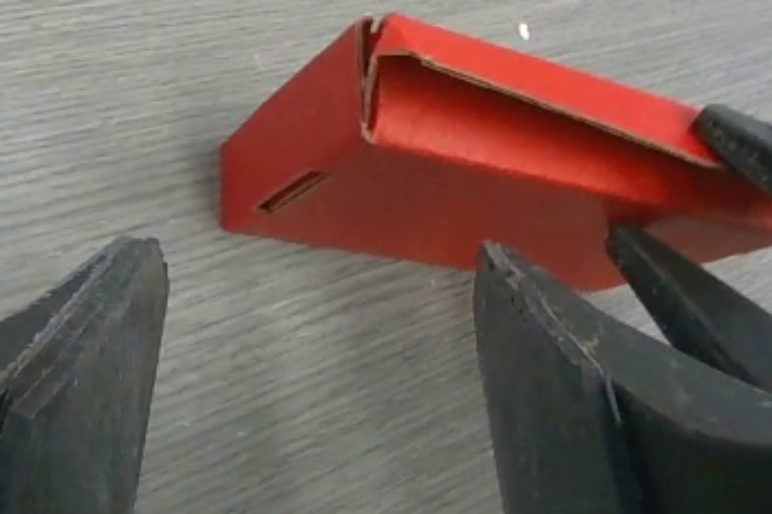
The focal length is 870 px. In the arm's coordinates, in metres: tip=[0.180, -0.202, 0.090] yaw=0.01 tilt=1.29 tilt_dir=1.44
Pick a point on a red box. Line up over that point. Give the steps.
Red box: pixel (420, 144)
Where the gripper would land: (184, 341)
Error right in the picture ≈ 0.022 m
Error up in the picture ≈ 0.027 m
Picture right, in the arm's axes = (cos(yaw), sin(yaw)) = (cos(0.01), sin(0.01)) = (1.000, 0.010)
Picture up, in the arm's axes = (-sin(yaw), cos(yaw)) = (-0.010, 1.000)
Move = error right × picture right + error up × picture up = 0.022 × (1.000, 0.010) + 0.027 × (-0.010, 1.000) = (0.022, 0.027) m
Target = tip + move = (0.180, -0.202) + (0.022, 0.027) = (0.202, -0.175) m
Distance to move = √(0.022² + 0.027²) = 0.035 m
Lined up already (within 0.02 m)? 0.035 ≥ 0.02, so no
